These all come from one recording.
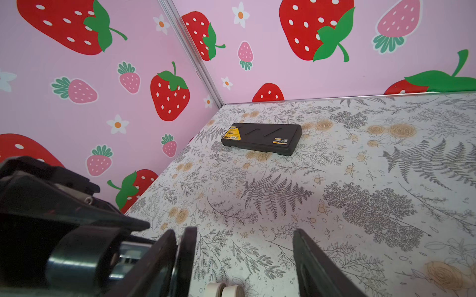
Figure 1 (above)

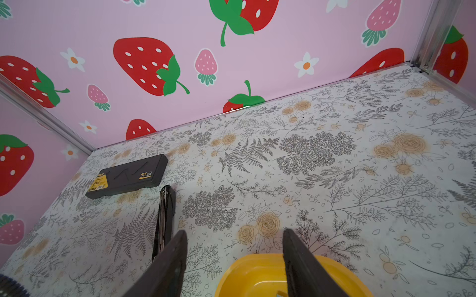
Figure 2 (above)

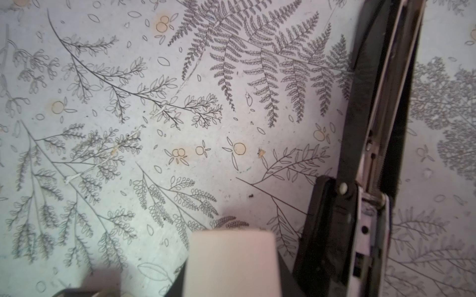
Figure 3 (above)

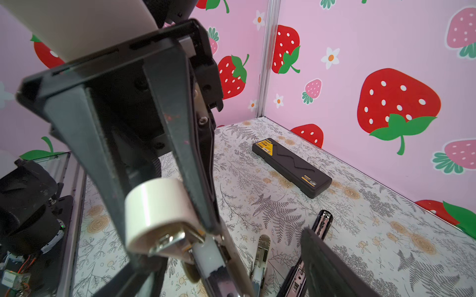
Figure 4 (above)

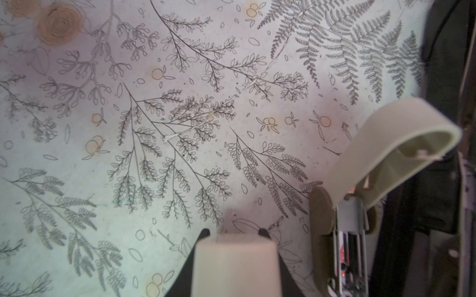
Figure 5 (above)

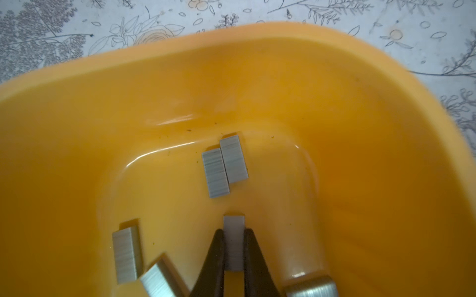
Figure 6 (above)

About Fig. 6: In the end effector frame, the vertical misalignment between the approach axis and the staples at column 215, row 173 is 26mm up.
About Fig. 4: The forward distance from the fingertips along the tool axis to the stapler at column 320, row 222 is 176mm.
